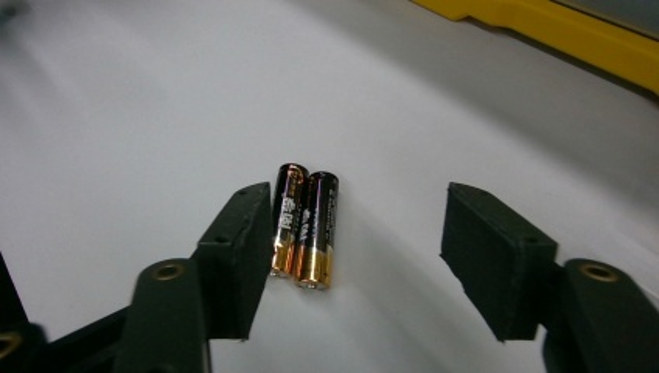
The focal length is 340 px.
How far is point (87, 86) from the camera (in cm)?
20.6
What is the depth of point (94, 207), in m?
0.162
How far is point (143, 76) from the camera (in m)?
0.206
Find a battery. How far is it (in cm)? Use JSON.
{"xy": [311, 274], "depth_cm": 12.7}
